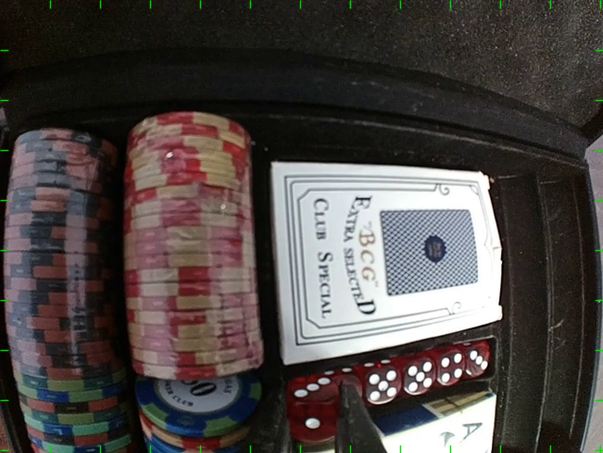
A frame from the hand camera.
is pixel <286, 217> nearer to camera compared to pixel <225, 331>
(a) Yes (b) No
b
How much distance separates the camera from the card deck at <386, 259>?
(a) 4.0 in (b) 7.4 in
a
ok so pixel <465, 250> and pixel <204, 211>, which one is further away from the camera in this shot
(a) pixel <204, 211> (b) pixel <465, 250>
b
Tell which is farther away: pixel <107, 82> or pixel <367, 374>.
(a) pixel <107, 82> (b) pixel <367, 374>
b
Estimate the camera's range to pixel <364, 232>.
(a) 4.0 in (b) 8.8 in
a
